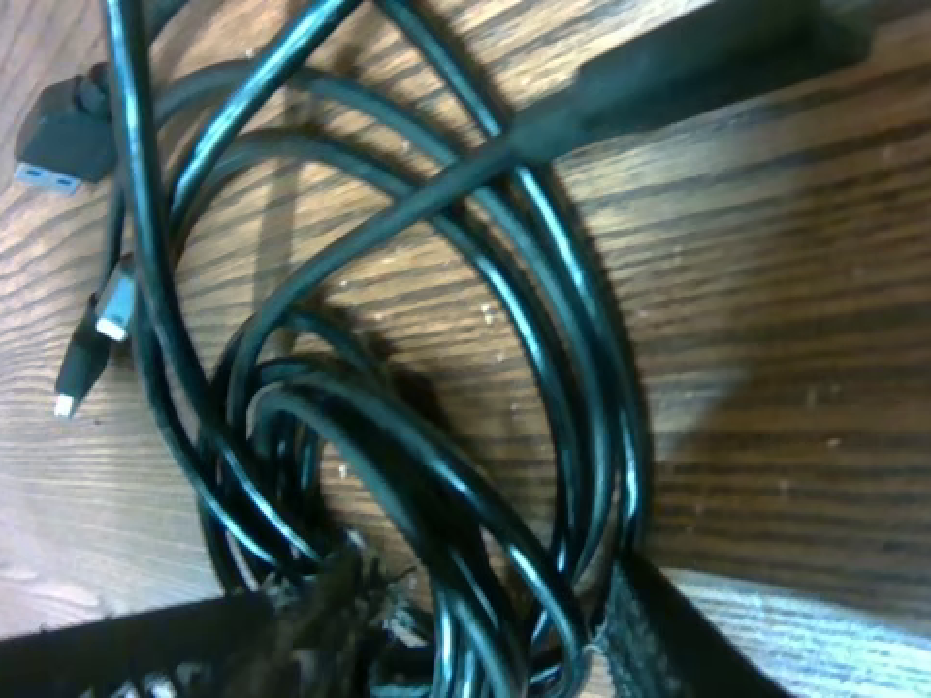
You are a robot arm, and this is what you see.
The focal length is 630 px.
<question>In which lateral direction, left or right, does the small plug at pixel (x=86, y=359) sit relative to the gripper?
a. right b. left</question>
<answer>b. left</answer>
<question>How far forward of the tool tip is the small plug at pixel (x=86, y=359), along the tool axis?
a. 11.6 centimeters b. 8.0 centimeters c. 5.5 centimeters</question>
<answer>b. 8.0 centimeters</answer>
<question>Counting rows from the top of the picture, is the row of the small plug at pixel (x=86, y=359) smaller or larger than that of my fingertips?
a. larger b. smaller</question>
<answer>b. smaller</answer>
